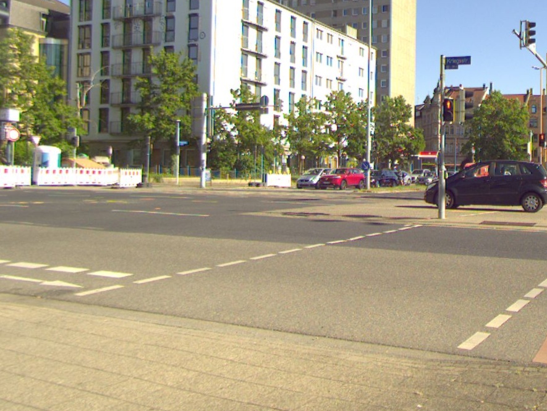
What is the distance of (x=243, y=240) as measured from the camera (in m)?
10.5

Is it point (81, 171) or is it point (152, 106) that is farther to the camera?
point (152, 106)

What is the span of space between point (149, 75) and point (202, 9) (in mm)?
8341

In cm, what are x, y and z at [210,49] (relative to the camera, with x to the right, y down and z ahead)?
(-568, -1393, 5776)

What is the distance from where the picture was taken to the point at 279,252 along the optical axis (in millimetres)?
9139

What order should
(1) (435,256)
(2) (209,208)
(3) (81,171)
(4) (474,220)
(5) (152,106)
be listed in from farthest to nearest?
(5) (152,106), (3) (81,171), (2) (209,208), (4) (474,220), (1) (435,256)

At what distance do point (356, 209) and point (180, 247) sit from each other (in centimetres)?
747

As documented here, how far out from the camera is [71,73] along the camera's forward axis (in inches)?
2658

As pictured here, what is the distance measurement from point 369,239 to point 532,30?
41.0 ft

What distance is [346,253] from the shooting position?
915 centimetres

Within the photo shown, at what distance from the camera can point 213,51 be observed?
2292 inches

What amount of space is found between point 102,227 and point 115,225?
406mm

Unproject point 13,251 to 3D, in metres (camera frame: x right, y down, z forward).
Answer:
(-3.56, 0.59, 9.53)

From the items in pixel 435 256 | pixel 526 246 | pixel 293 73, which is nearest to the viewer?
pixel 435 256

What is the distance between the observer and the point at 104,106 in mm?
67835

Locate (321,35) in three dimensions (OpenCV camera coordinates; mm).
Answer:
(5834, -20099, 74407)

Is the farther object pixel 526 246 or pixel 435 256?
pixel 526 246

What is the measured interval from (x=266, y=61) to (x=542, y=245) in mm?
57887

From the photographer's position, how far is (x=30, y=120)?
59.4 m

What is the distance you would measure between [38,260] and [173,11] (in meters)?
54.6

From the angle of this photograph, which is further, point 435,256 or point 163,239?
point 163,239

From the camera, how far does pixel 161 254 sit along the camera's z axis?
9.21 metres

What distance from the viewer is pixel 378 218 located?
14141 millimetres
